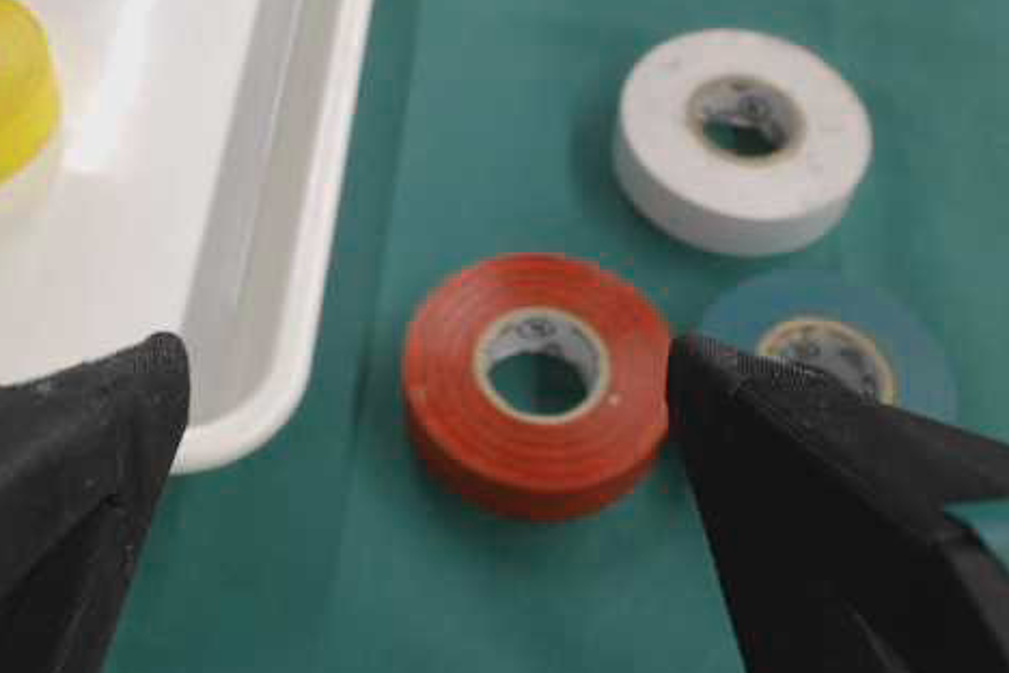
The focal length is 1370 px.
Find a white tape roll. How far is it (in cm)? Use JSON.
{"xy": [768, 201], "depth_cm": 40.0}
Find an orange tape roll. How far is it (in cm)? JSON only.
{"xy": [529, 467], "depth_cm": 34.6}
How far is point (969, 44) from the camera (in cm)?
46.7
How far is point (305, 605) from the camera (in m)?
0.343
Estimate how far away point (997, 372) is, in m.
0.393
